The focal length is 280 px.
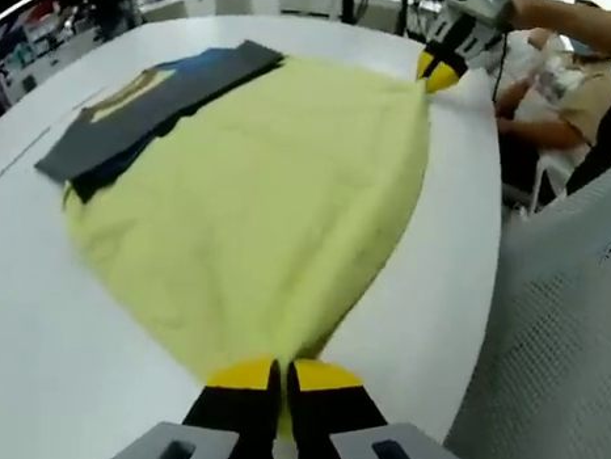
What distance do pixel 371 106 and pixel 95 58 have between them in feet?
2.673

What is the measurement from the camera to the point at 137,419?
9.8 cm

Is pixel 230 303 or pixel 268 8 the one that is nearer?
pixel 230 303

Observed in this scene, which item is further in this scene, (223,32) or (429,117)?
(223,32)

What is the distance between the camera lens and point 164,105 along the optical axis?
25.4cm

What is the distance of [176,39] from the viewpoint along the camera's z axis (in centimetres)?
48.4

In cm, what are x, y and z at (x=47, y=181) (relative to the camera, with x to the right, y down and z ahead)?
(-27.7, -5.7, 20.2)

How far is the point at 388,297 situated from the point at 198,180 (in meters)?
0.151

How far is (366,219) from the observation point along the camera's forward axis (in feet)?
0.555

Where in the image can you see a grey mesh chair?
[598,327]

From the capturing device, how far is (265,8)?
10.428ft

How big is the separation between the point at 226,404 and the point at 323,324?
0.231 feet

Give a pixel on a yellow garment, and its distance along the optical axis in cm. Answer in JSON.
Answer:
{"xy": [270, 209], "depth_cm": 17.7}

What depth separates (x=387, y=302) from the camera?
0.478ft

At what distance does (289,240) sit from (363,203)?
0.181ft

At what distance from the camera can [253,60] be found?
31.9 centimetres

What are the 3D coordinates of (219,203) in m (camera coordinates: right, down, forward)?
(-0.057, -0.017, 0.179)

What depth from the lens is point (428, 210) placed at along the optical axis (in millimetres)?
186

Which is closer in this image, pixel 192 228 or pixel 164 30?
pixel 192 228
